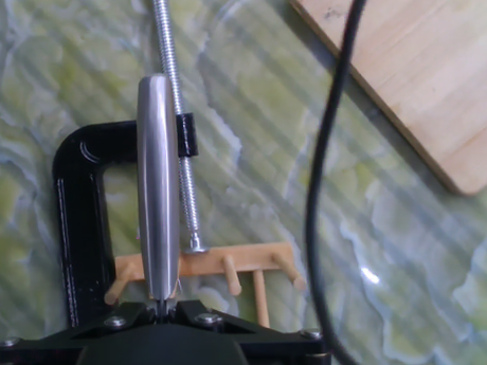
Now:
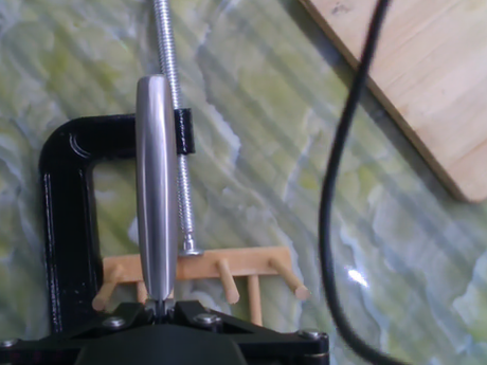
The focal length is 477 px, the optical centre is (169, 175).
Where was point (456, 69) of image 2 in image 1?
[447, 66]
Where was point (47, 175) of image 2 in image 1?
[60, 180]
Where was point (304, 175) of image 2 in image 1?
[303, 172]
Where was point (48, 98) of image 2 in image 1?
[59, 108]
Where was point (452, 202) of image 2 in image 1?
[448, 195]
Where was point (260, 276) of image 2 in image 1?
[265, 271]
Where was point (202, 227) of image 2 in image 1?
[208, 226]
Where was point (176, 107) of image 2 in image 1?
[179, 112]
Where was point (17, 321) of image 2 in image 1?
[36, 318]
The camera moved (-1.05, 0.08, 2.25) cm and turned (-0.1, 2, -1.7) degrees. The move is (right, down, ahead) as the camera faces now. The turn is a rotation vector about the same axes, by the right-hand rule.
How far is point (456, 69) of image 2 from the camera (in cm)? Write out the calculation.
Match in image 1: (447, 66)
Lens distortion: small
Without the rotation = (447, 66) rotated by (0.1, -2, 1.7) degrees = (428, 75)
Shift in x = 428 − 456 = -28 px
Pixels from centre = 428 − 169 = 259 px
Depth = (focal length × move right − pixels from centre × move ahead) ÷ shift = (477 × (-1.05) − 259 × 2.25) ÷ (-28) = (-500.85 − 582.75) ÷ (-28) = -1083.6 ÷ (-28) = 38.7 cm
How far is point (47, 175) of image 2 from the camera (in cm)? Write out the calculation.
Match in image 1: (60, 180)
Lens distortion: small
Without the rotation = (60, 180) rotated by (0.1, -2, 1.7) degrees = (42, 176)
Shift in x = 42 − 47 = -5 px, too small to triangulate
Depth ≈ 40.5 cm
